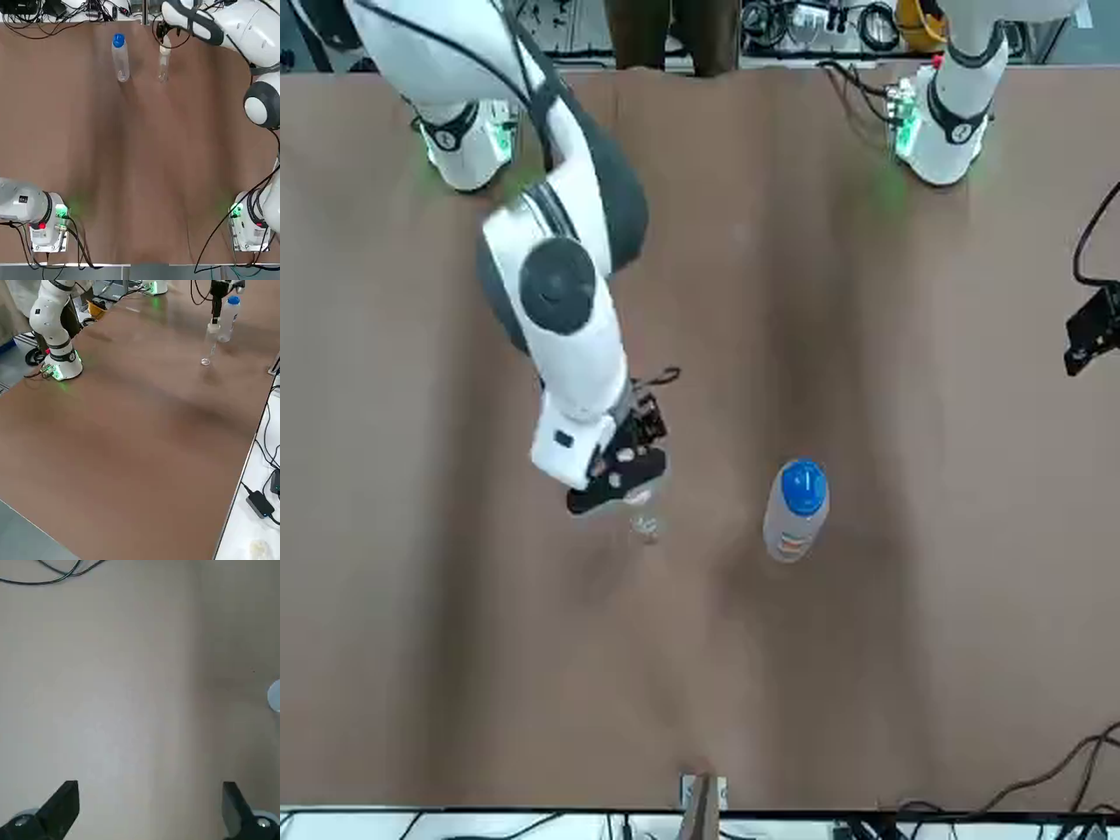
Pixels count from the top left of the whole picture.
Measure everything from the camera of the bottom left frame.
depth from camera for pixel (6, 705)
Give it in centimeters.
around 62.6 cm
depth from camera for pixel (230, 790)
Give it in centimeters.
around 12.0 cm
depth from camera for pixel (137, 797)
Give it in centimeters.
around 61.2 cm
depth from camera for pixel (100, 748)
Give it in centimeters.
around 61.3 cm
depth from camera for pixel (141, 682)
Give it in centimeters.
around 59.6 cm
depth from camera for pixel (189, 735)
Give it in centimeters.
around 59.3 cm
